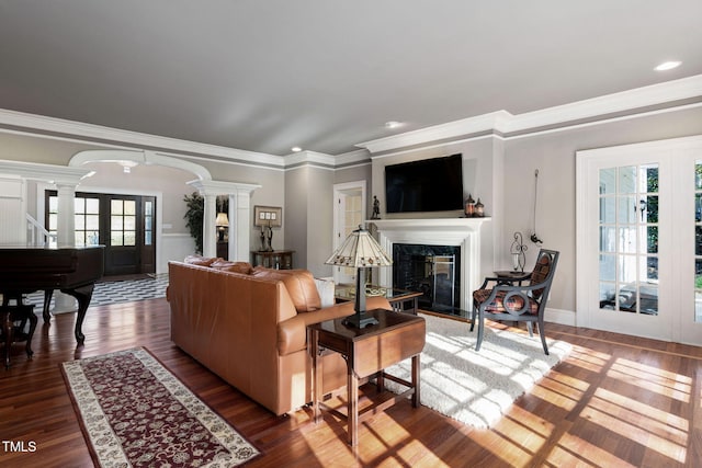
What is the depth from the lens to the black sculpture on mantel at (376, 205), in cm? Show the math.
Edge pixels: (376, 195), (374, 219)
Actual size across the line of sight ≈ 36.0 cm
Apparent size = √((376 - 374)² + (219 - 195)²) = 24 px
Focal length ≈ 370 px
Distance from the camera = focal length · actual size / apparent size = 370 · 36.0 / 24 = 555.0 cm
